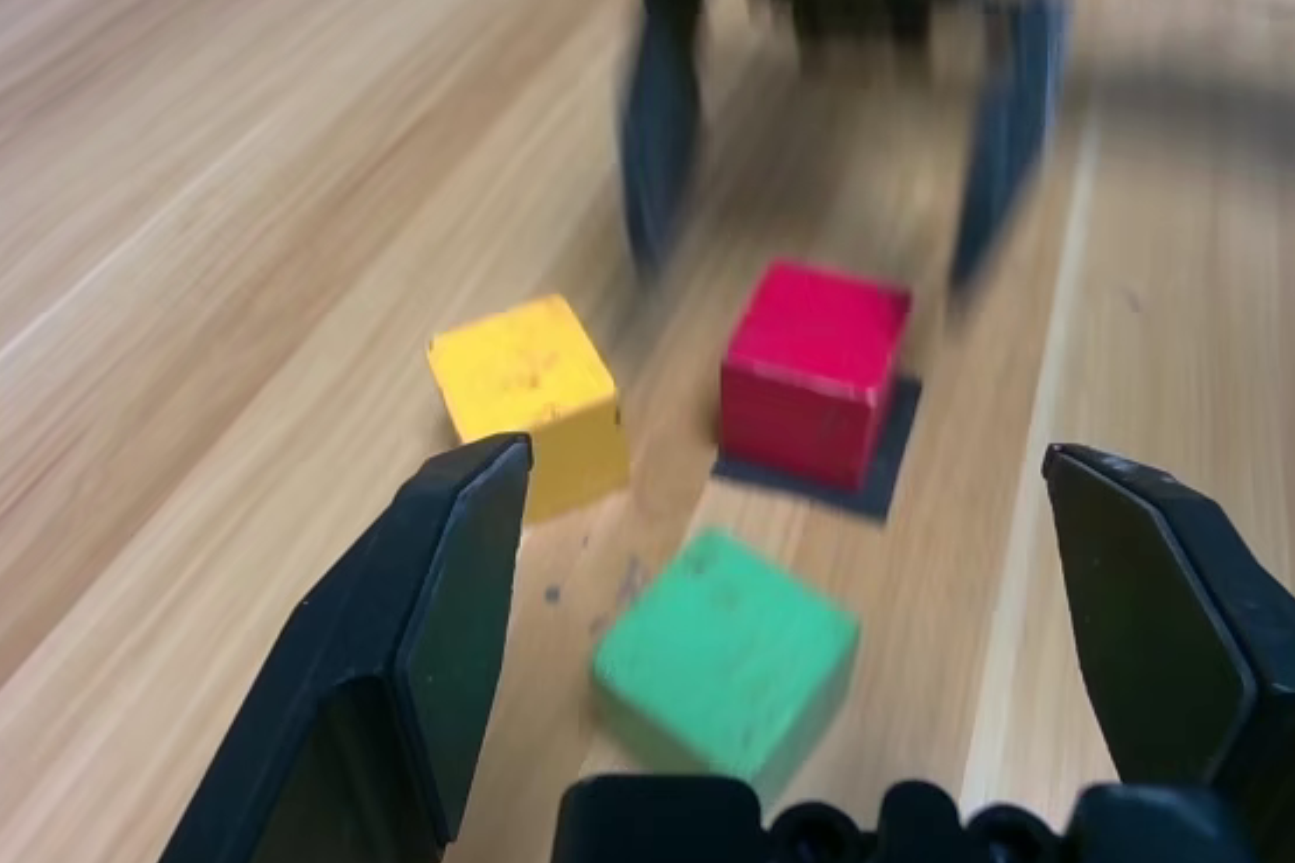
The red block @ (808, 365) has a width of 4.2 centimeters.
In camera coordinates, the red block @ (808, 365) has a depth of 22.6 centimeters.
